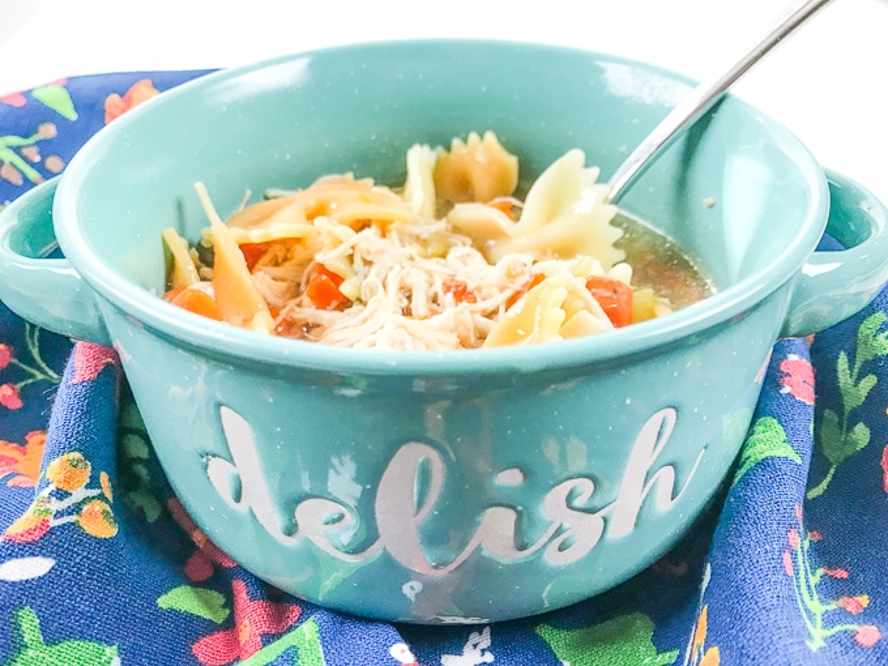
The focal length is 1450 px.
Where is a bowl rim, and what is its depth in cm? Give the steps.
Location: (425, 362)
Edge pixels: (64, 252), (801, 268)
Size in the image = sqrt((801 - 64)^2 + (268 - 252)^2) = 737 px
Physical size: about 13.4 cm
Distance from the camera = focal length * physical size / size in the image = 1450 * 13.4 / 737 = 26.4 cm
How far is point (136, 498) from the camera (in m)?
0.341
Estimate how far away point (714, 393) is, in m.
0.286
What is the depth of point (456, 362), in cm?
25.6
